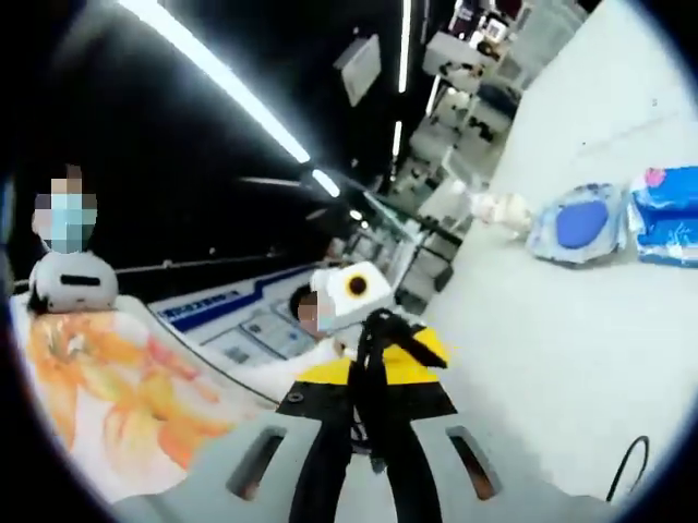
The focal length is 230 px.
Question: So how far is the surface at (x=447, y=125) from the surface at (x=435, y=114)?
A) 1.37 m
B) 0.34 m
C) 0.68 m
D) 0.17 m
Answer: B) 0.34 m

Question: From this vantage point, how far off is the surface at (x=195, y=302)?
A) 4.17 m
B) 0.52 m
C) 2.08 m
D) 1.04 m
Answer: C) 2.08 m

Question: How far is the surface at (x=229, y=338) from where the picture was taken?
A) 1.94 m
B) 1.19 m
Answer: A) 1.94 m

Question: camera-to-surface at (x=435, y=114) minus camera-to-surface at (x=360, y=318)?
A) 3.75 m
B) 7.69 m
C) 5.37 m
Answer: A) 3.75 m

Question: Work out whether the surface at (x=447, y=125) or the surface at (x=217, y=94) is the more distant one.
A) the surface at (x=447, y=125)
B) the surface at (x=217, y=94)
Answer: A) the surface at (x=447, y=125)

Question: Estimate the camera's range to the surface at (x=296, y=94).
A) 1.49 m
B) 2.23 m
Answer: B) 2.23 m

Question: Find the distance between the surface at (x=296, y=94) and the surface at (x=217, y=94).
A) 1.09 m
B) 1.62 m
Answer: A) 1.09 m

